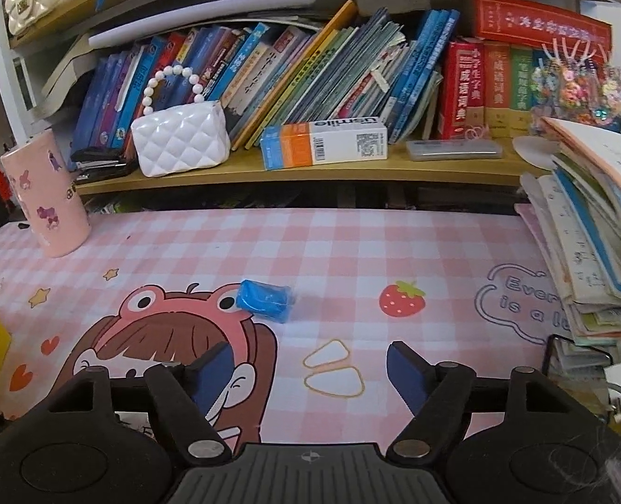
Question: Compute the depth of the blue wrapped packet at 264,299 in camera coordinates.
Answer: Around 256 mm.

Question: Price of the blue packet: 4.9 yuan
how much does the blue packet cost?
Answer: The blue packet costs 4.9 yuan.

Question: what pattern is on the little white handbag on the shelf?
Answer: It has a quilted diamond pattern.

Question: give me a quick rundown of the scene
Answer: A desk with a cartoon-printed cover has a small blue packet near the middle and a pink cup at the left. Behind it is a shelf full of books with a small white bag and a blue, orange and white box in front of them. A stack of papers and booklets sits on the right, and the dark gripper fingers show at the bottom.

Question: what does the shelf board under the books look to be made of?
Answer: Wood or wood-look board

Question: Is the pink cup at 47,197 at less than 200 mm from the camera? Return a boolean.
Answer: False

